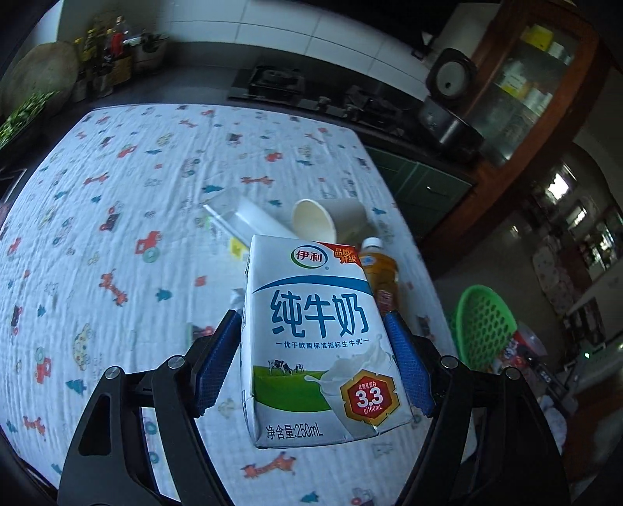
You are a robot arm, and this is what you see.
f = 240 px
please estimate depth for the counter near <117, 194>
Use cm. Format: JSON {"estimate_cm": 25.7}
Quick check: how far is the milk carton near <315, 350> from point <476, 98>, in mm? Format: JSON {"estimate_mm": 1462}
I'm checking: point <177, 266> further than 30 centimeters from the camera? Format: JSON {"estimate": false}
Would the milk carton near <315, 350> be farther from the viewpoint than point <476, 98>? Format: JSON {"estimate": false}
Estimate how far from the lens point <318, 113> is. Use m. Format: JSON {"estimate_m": 0.654}
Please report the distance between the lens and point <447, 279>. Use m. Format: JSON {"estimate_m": 1.597}
